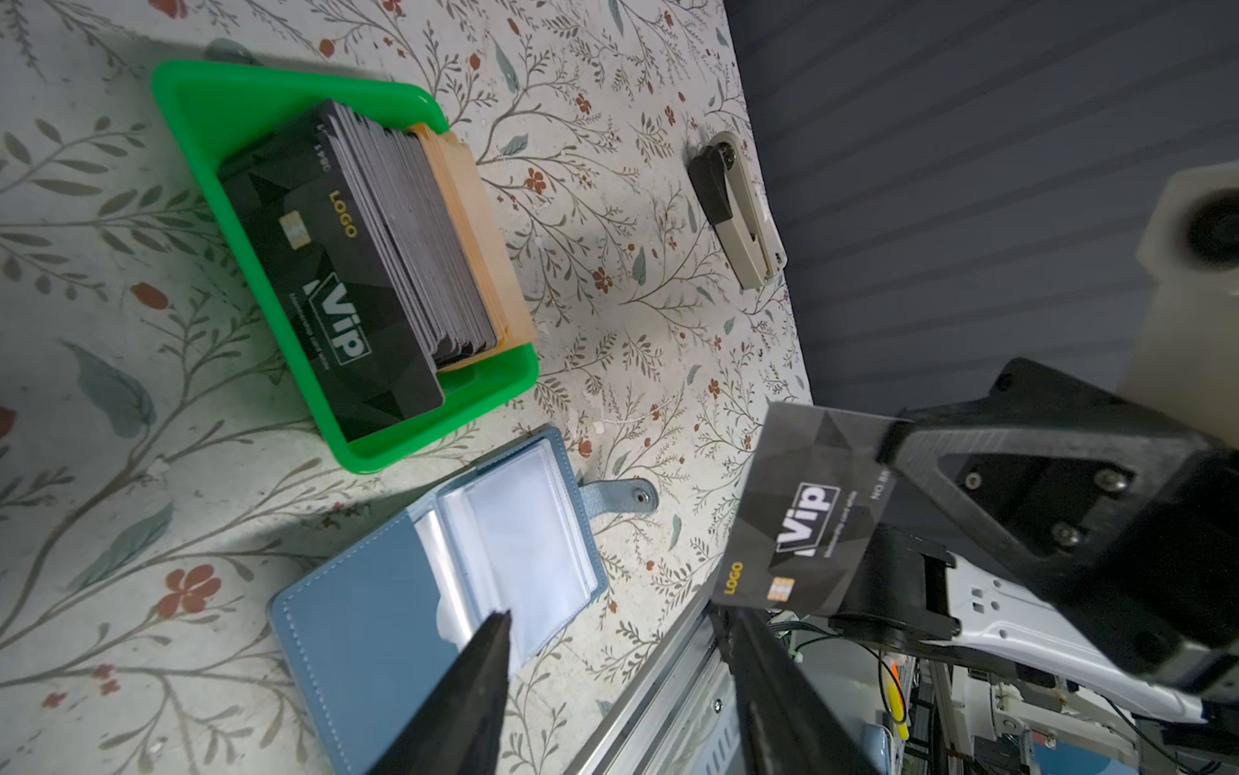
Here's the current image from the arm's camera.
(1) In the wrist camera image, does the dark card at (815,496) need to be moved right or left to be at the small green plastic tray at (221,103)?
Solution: Left.
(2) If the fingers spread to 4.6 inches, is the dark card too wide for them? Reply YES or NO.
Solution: NO.
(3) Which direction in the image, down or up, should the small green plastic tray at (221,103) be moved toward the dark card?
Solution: Down.
